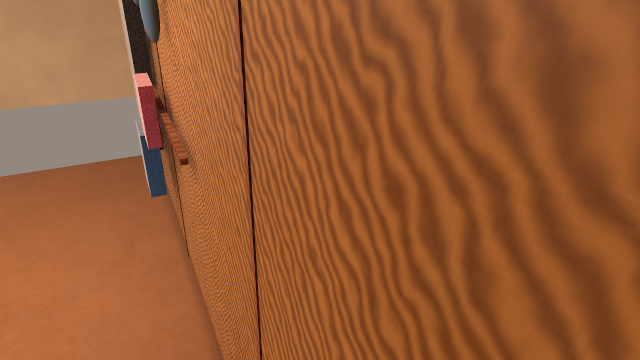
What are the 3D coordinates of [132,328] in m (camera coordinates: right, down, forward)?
(-0.909, 0.720, 2.129)

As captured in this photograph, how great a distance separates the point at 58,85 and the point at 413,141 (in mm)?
5566

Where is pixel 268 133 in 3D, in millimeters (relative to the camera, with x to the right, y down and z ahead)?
(-79, -71, 671)

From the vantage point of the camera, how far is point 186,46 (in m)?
1.225

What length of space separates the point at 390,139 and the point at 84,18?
5370mm

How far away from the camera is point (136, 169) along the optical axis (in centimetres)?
361.0

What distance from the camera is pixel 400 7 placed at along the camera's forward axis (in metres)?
0.319

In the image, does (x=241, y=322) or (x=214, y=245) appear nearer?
(x=241, y=322)

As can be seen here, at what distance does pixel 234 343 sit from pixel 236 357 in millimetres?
57

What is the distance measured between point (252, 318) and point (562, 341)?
0.917m

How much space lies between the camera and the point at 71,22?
15.438 ft

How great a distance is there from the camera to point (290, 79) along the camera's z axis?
0.545 metres

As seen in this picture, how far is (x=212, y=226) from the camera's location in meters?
1.412

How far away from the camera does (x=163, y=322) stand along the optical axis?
2.167 metres

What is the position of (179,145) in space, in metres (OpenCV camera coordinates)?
(-0.506, -0.124, 1.583)

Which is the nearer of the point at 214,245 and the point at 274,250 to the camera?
the point at 274,250

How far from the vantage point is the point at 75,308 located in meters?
2.237

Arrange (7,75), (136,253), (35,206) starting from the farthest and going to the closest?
1. (7,75)
2. (35,206)
3. (136,253)

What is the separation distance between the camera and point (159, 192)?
7.389ft

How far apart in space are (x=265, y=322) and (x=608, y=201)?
0.835m

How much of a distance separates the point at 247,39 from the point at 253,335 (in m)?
0.743

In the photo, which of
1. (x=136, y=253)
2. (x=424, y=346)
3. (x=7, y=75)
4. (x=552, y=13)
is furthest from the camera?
(x=7, y=75)

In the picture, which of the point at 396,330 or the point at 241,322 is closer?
the point at 396,330
